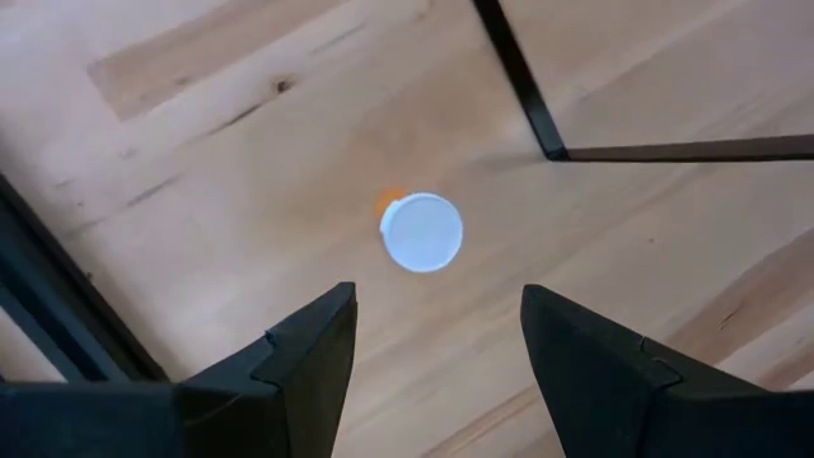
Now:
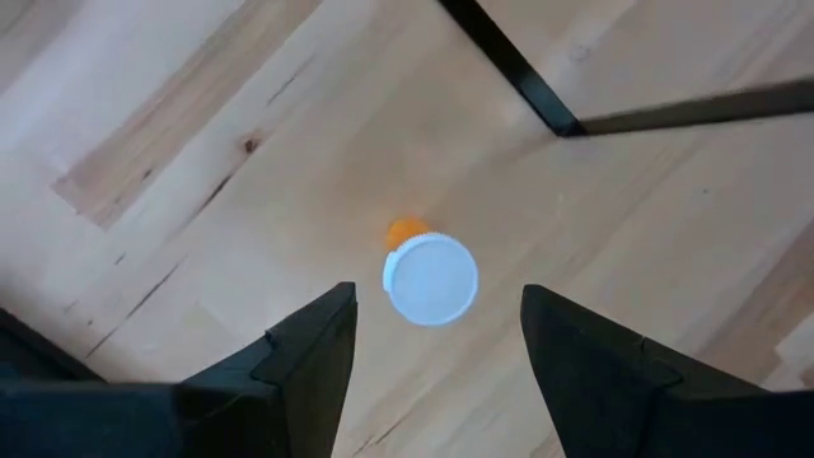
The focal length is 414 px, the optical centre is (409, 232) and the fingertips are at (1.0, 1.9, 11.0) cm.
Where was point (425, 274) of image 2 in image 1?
[419, 228]
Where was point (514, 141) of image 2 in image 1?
[509, 152]
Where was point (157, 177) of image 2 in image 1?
[188, 88]
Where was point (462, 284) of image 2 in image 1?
[448, 240]
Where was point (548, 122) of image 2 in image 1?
[542, 144]
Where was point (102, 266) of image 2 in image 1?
[109, 155]
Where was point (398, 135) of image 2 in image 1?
[413, 119]
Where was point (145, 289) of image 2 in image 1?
[144, 188]
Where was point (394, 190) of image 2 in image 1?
[396, 166]
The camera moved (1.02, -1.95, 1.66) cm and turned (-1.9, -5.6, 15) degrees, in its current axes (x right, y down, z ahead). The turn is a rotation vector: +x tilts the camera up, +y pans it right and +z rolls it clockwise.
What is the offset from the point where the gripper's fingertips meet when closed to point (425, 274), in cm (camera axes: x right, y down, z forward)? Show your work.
Same point in image 1: (419, 228)
Lens distortion: small
With the camera's turn undone = (419, 228) rotated by (1.9, 5.6, -15) degrees = (456, 207)
Shift in y = 207 - 274 = -67 px
Pixels from centre = 207 - 232 = -25 px
Depth = (focal length * move down - pixels from centre * move ahead) / shift = (414 * (-1.95) - (-25) * 1.66) / (-67) = (-807.3 - (-41.5)) / (-67) = -765.8 / (-67) = 11.4 cm
Right of the camera = (x - centre x) * depth / focal length = (425 - 409) * 11.4 / 414 = 0.4 cm
Down from the camera = (y - centre y) * depth / focal length = (274 - 232) * 11.4 / 414 = 1.2 cm
Offset = (right, down, depth) - fingertips = (0.4, 1.2, 11.4) - (1.0, 1.9, 11.0) = (-0.6, -0.7, 0.4) cm
Would closing now pinch that exact spot? maybe
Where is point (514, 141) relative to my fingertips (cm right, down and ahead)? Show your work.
Same point in image 1: (509, 152)
Lens distortion: small
With the camera's turn undone = (509, 152) rotated by (1.9, 5.6, -15) degrees = (526, 106)
Shift in y = 106 - 141 = -35 px
Pixels from centre = 106 - 232 = -126 px
Depth = (focal length * move down - pixels from centre * move ahead) / shift = (414 * (-1.95) - (-126) * 1.66) / (-35) = (-807.3 - (-209.16)) / (-35) = -598.14 / (-35) = 17.1 cm
Right of the camera = (x - centre x) * depth / focal length = (514 - 409) * 17.1 / 414 = 4.3 cm
Down from the camera = (y - centre y) * depth / focal length = (141 - 232) * 17.1 / 414 = -3.8 cm
Offset = (right, down, depth) - fingertips = (4.3, -3.8, 17.1) - (1.0, 1.9, 11.0) = (3.3, -5.7, 6.1) cm
Would closing now pinch that exact spot? no
